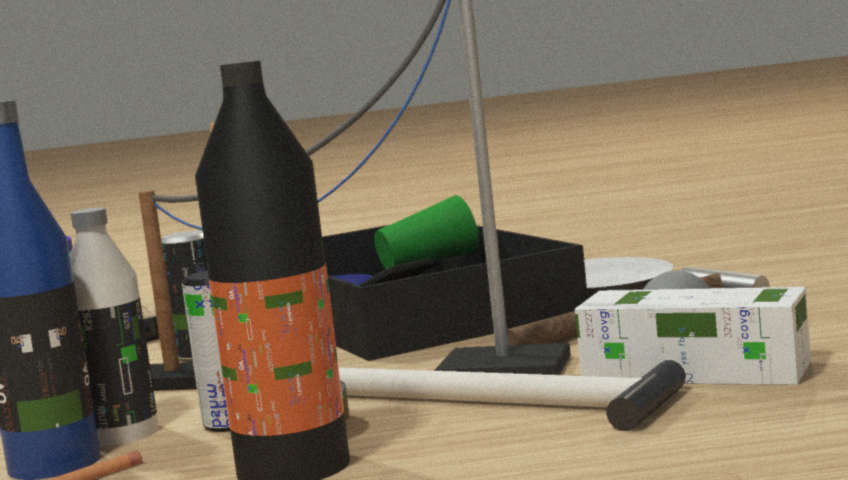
Query: Is the cup at (x=429, y=234) more distant from the camera than 100 inches? True or false?
Result: false
Query: Please tell me the depth of the bottle at (x=112, y=333) as seen from the camera. Round it. Write numbers in words.
Result: forty-five inches
Query: How far away from the viewer does the box at (x=697, y=334) sit? Round it. Write numbers in words.
Result: forty-four inches
Query: What's the distance from my viewpoint to the point at (x=802, y=387)? Round it. Write numbers in words.
Result: forty-three inches
Query: So how far away from us is the hammer at (x=527, y=389) in this picture? Round it. Write numbers in words.
Result: forty-four inches
Query: So how far away from us is the point at (x=749, y=347) in this picture? Round it. Write numbers in words.
Result: forty-four inches
Query: Which is the closer of the two, the point at (x=695, y=287) or the point at (x=438, y=227)?
Result: the point at (x=695, y=287)
